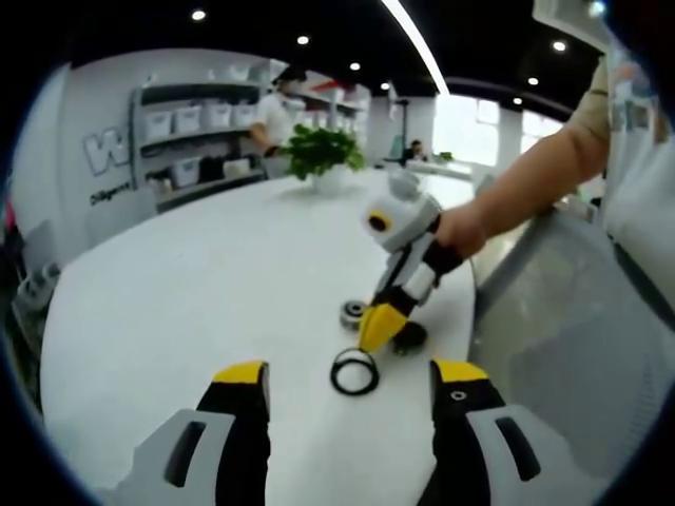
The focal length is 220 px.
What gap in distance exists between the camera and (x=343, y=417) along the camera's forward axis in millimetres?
169

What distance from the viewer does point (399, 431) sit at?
154 mm

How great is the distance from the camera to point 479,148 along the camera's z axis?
3820mm

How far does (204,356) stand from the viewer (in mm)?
213

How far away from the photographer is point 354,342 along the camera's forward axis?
253 mm

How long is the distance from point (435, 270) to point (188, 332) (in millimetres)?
320

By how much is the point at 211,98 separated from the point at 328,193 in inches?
91.07

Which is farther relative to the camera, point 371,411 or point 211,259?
point 211,259

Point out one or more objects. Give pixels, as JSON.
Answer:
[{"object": "rings", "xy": [334, 374]}]

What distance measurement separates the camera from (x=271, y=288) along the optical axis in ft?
1.117

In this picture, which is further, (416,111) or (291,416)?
(416,111)

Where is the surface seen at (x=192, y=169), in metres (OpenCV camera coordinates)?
(-1.548, -0.915, 1.760)

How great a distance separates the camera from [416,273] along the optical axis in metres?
0.202

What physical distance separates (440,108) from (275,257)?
5357 millimetres

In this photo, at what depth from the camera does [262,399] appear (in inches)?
3.07

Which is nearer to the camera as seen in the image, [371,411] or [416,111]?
[371,411]

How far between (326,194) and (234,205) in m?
0.374

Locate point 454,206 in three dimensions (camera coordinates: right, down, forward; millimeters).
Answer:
(442, -216, 819)
